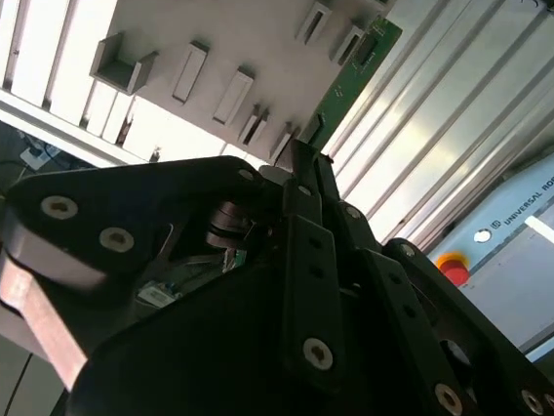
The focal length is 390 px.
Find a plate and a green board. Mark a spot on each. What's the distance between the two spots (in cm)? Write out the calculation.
Plate: at (165, 16), depth ≈ 33.5 cm
Green board: at (352, 78), depth ≈ 16.8 cm
Offset in the image plane ≈ 16.7 cm
Depth offset = 33.5 − 16.8 = 16.7 cm
Total distance = √(offset in the image plane² + depth offset²) = √(16.7² + 16.7²) = 23.6 cm
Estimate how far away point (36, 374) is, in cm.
142.1
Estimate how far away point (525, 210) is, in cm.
38.9
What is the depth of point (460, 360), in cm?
10.0
